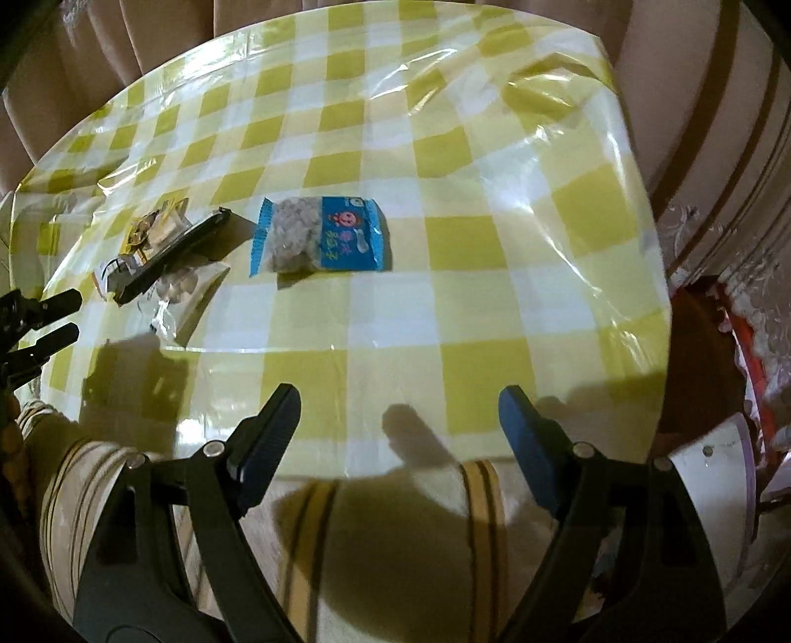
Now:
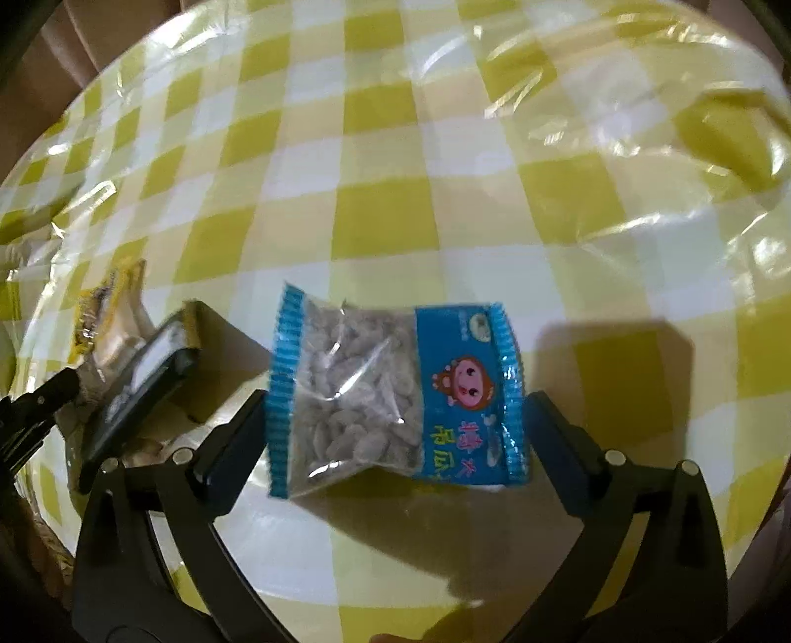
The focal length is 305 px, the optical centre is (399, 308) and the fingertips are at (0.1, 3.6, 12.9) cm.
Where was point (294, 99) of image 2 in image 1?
[292, 109]
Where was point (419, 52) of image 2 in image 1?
[372, 80]
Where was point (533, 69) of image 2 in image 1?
[434, 85]
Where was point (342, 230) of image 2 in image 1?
[310, 176]
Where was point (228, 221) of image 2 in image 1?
[248, 174]
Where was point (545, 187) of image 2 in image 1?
[428, 150]
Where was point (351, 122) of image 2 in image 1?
[324, 124]
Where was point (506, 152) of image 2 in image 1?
[409, 133]
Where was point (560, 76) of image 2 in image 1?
[446, 86]
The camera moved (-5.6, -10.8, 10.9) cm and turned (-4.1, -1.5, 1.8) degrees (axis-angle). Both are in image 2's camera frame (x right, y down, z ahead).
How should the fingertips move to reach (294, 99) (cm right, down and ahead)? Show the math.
Match in image 1: (292, 109)
Lens distortion: too large to triangulate
Estimated depth ≈ 20.9 cm
Right of the camera ≈ -9.2 cm
Down from the camera ≈ -18.2 cm
From the fingertips = (right, down, depth) - fingertips = (-9.2, -18.2, 20.9) - (0.1, 3.6, 12.9) = (-9.3, -21.8, 8.0) cm
Is that point where the fingertips would close? no
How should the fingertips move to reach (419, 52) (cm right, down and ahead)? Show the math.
Match in image 1: (372, 80)
Lens distortion: too large to triangulate
Estimated depth ≈ 19.5 cm
Right of the camera ≈ 1.7 cm
Down from the camera ≈ -22.2 cm
From the fingertips = (right, down, depth) - fingertips = (1.7, -22.2, 19.5) - (0.1, 3.6, 12.9) = (1.6, -25.8, 6.6) cm
Is that point where the fingertips would close? no
